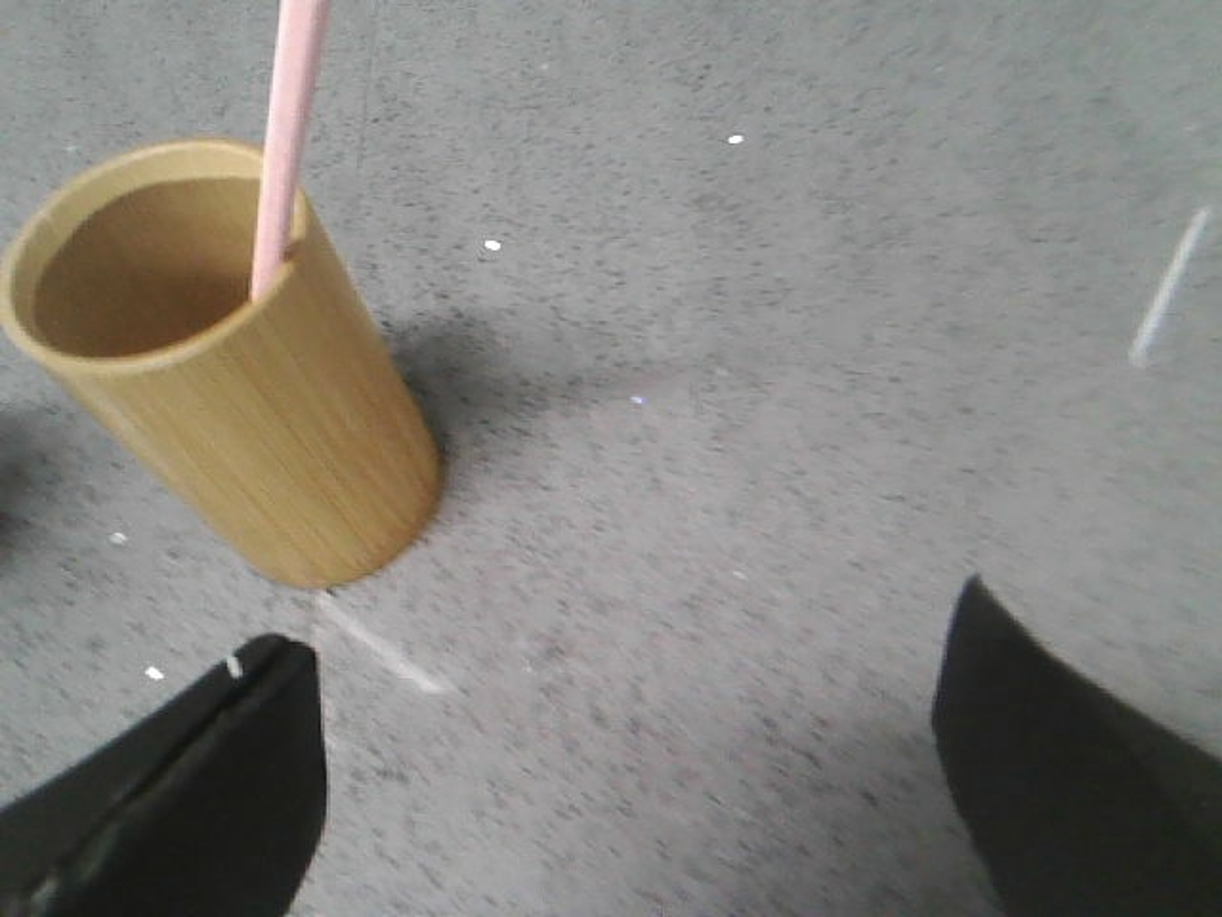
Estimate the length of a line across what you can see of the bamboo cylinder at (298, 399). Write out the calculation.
Physical span ≈ 15.2 cm
Endpoints: (69, 184), (427, 519)
Span in the image = √((427 - 69)² + (519 - 184)²) = 490 px
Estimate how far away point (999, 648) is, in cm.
10.2
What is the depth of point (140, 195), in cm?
27.2
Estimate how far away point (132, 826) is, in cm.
7.6
